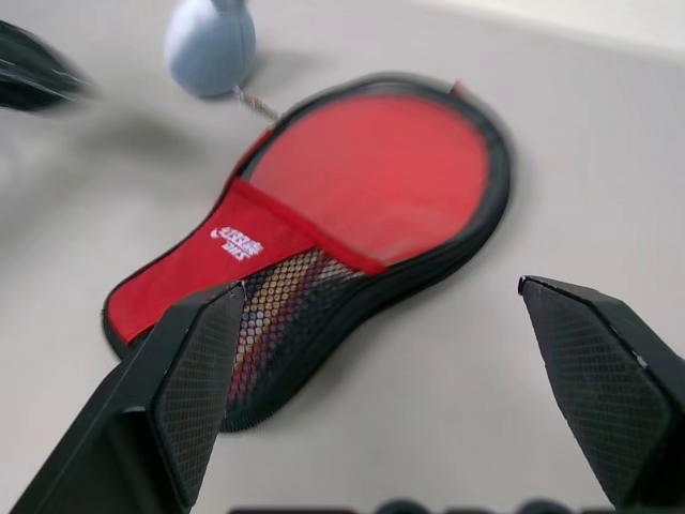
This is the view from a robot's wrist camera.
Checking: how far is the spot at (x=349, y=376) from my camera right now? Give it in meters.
0.207 metres
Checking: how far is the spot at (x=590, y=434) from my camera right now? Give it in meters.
0.075 metres
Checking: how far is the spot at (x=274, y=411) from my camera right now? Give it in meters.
0.199 metres
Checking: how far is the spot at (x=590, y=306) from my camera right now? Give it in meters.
0.076 metres
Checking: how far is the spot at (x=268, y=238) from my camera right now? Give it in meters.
0.243 metres
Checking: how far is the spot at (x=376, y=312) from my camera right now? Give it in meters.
0.226 metres
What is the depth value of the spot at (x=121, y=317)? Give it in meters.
0.227 metres
